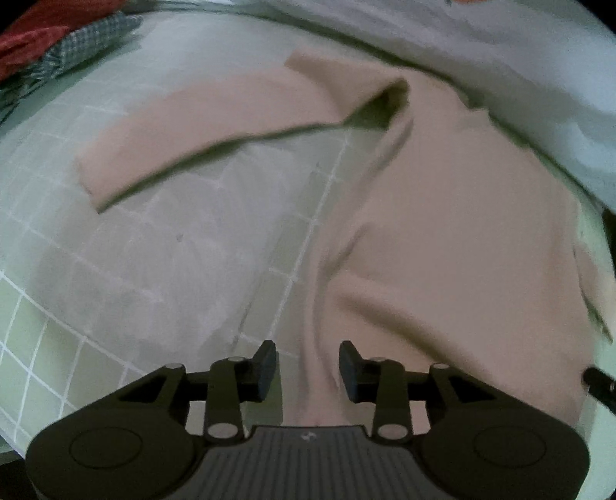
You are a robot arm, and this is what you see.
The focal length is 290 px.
| the spot at pixel (x=191, y=284) observed depth | 14.5 cm |
| the spot at pixel (x=477, y=309) distance to camera | 18.1 cm |
| depth to the spot at pixel (x=287, y=299) | 15.3 cm |
| the spot at pixel (x=368, y=225) range from camera | 18.2 cm |
| deeper of the spot at pixel (x=385, y=57) and the spot at pixel (x=166, y=312) | The spot at pixel (x=385, y=57) |
| the spot at pixel (x=257, y=141) depth | 19.2 cm |
